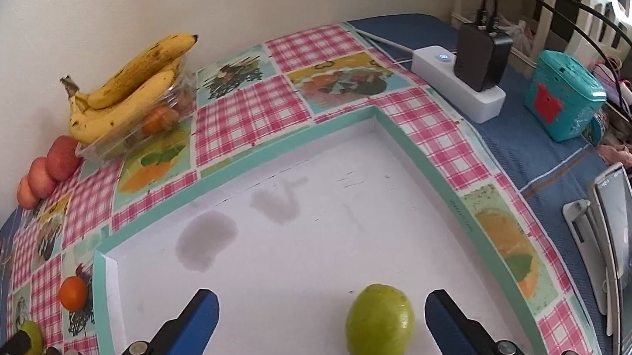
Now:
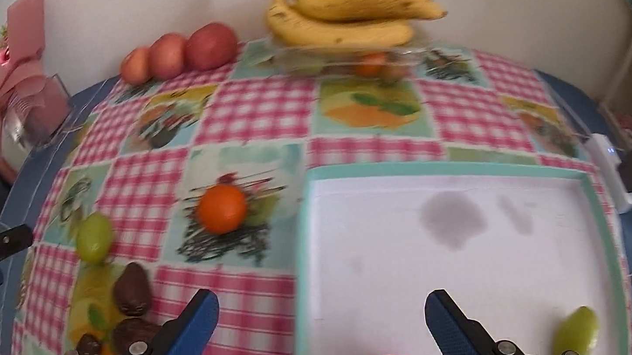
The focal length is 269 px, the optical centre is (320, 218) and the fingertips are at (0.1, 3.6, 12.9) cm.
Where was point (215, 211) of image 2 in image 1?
[67, 298]
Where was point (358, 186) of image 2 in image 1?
[133, 246]
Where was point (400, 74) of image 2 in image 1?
[174, 117]
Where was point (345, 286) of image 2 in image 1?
[136, 325]
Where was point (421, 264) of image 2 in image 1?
[179, 293]
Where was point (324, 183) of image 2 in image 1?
[110, 254]
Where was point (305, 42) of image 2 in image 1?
[94, 137]
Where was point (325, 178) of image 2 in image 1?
[108, 251]
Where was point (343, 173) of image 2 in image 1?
[114, 242]
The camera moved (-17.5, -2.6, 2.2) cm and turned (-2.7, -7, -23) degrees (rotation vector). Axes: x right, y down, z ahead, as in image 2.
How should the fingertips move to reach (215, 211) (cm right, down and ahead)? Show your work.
In image 1: (67, 298)
Lens distortion: too large to triangulate
Estimated depth ≈ 18.4 cm
Right of the camera ≈ -7.5 cm
Down from the camera ≈ -0.5 cm
From the fingertips = (right, down, depth) - fingertips = (-7.5, -0.5, 18.4) - (0.1, 3.6, 12.9) = (-7.6, -4.1, 5.5) cm
Would the fingertips close on that exact spot? no
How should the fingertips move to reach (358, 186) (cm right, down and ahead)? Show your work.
In image 1: (133, 246)
Lens distortion: too large to triangulate
Estimated depth ≈ 20.6 cm
Right of the camera = (x - centre x) × depth / focal length = (358 - 320) × 20.6 / 269 = 2.9 cm
Down from the camera = (y - centre y) × depth / focal length = (186 - 218) × 20.6 / 269 = -2.5 cm
From the fingertips = (right, down, depth) - fingertips = (2.9, -2.5, 20.6) - (0.1, 3.6, 12.9) = (2.8, -6.1, 7.7) cm
Would the fingertips close on that exact spot? no
